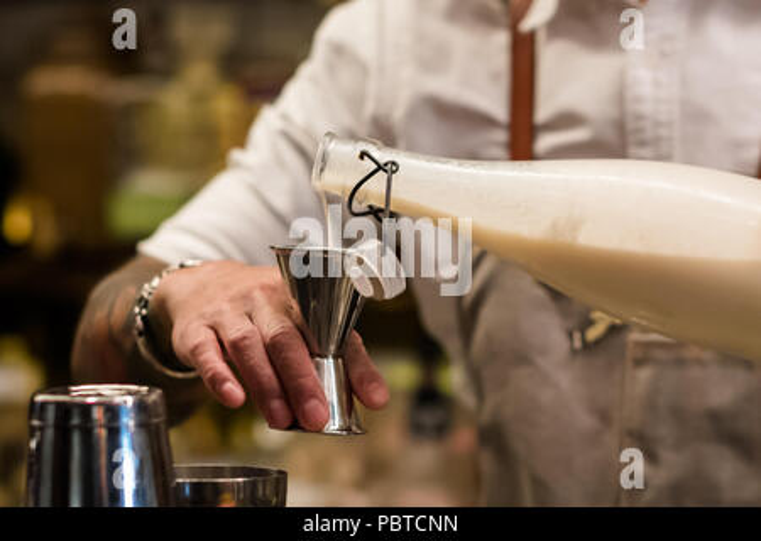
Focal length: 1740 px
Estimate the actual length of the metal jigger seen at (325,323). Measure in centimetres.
11.3 centimetres.
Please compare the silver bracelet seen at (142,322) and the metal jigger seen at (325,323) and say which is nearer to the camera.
The metal jigger.
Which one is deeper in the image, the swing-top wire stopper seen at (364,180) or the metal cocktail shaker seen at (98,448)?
The swing-top wire stopper.
